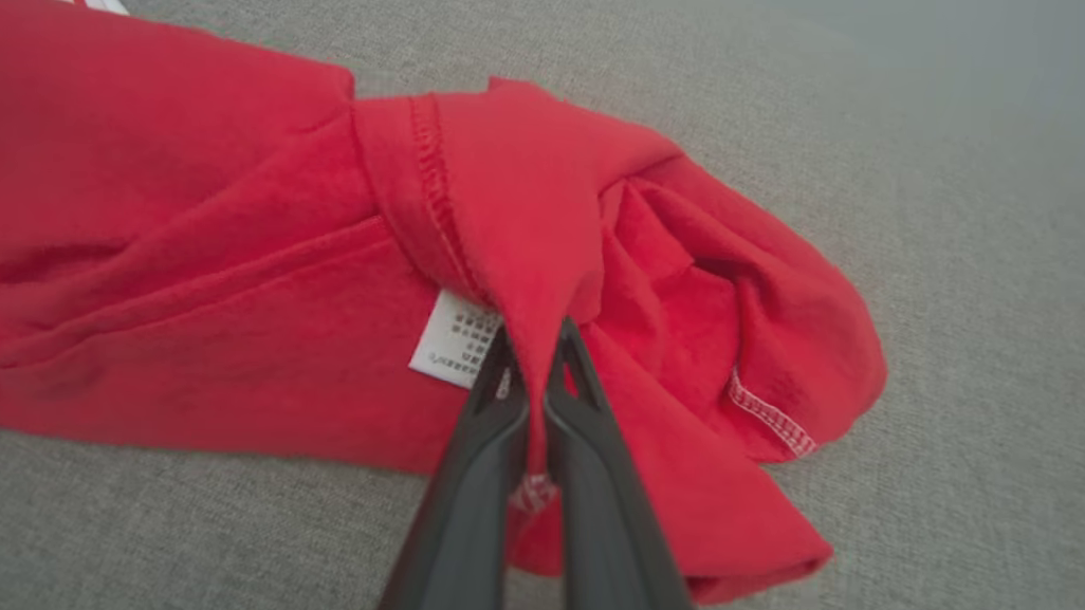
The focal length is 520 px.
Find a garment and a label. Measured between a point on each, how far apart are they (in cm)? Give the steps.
Garment: pixel (165, 230), depth ~ 10.5 cm
Label: pixel (461, 326), depth ~ 11.0 cm
Difference in the image plane ~ 6.3 cm
Depth difference = 11.0 - 10.5 = 0.5 cm
Distance = sqrt(difference in the image plane**2 + depth difference**2) = sqrt(6.3**2 + 0.5**2) = 6.3 cm
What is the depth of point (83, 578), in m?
0.116
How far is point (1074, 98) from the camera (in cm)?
50.4
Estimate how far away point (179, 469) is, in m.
0.127
